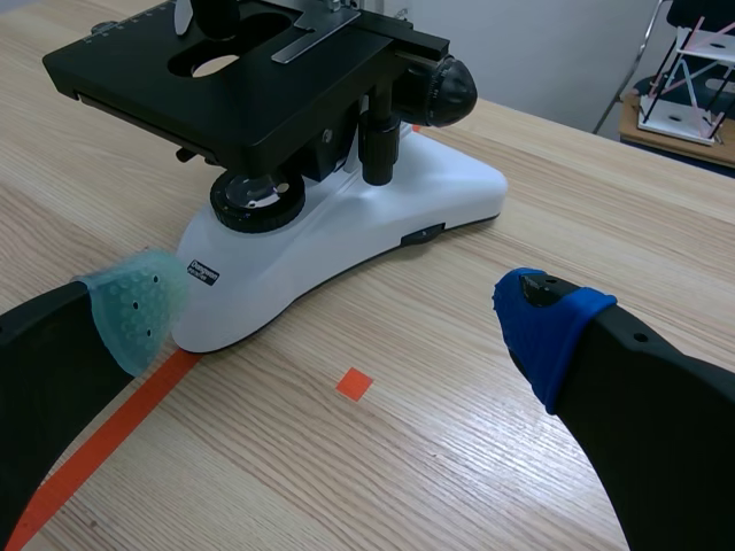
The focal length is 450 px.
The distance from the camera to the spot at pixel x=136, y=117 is 20.6cm.
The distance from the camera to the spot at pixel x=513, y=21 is 121.2cm.
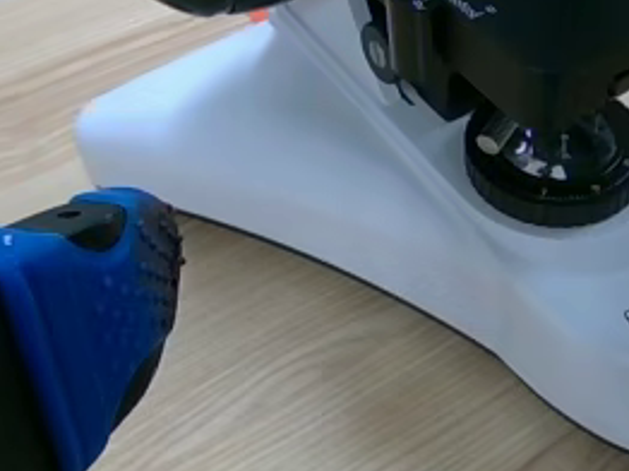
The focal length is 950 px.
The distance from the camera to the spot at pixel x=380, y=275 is 36.9cm.
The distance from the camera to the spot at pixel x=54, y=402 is 9.9cm.
